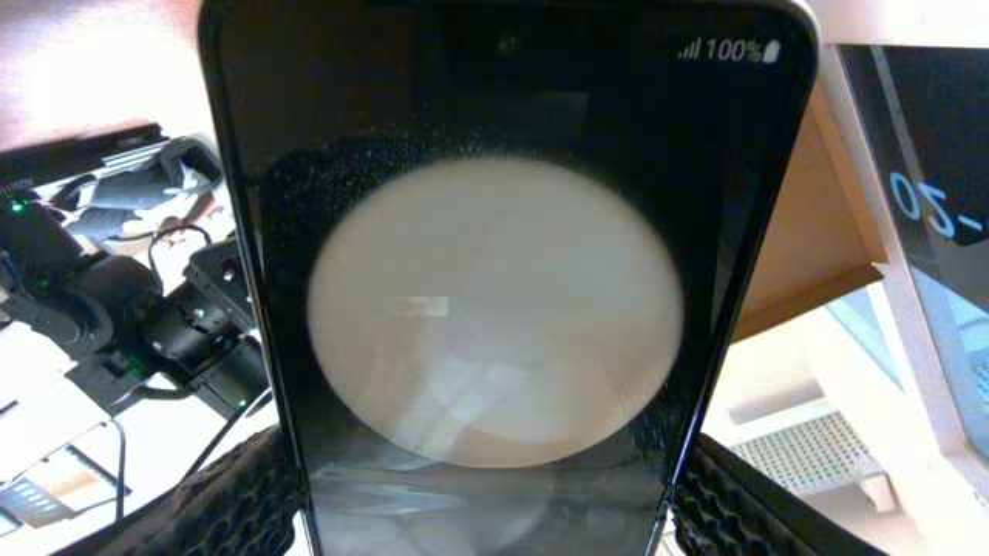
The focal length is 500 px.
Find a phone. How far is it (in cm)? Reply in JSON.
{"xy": [506, 159], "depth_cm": 6.7}
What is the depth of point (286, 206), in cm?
7.0
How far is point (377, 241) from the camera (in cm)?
7.2
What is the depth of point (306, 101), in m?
0.064
